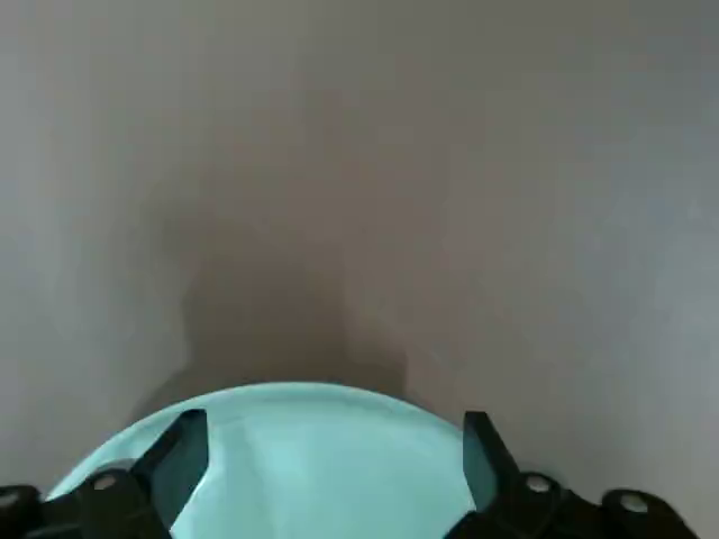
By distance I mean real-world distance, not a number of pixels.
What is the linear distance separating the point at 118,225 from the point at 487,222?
0.410ft

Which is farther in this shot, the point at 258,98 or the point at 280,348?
the point at 280,348

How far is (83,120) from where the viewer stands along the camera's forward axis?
0.137m

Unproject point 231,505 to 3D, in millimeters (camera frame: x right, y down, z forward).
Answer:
(-48, 85, 160)

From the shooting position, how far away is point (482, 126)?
0.463 ft

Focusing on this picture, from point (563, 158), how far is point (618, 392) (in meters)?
0.094

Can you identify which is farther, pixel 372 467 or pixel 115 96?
pixel 372 467

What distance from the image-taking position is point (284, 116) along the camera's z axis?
13.8 cm

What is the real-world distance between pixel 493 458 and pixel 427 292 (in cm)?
6.2

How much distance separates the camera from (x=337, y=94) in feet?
0.450

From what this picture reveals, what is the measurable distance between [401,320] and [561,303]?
58 millimetres

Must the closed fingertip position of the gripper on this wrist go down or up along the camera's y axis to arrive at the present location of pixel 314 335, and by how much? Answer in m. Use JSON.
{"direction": "up", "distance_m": 0.029}

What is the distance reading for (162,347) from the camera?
0.519 feet

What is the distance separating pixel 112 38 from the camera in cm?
13.1

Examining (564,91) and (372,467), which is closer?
(564,91)

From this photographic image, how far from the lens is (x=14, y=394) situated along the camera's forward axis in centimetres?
16.2

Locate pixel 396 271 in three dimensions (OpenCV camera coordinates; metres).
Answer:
(0.012, -0.002, 0.153)

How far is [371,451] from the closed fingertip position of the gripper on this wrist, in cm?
1.8

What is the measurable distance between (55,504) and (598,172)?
7.03 inches

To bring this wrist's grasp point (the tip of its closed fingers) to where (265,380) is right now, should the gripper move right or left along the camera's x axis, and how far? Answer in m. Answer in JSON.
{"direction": "left", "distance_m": 0.028}

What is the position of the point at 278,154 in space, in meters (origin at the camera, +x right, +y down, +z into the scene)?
(-0.027, -0.039, 0.141)

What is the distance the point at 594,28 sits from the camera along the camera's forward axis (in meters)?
0.134

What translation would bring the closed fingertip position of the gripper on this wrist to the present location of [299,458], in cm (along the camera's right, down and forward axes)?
(-1.4, 1.6, 0.2)

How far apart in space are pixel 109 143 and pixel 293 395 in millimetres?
102

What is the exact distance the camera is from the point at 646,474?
17.9 centimetres
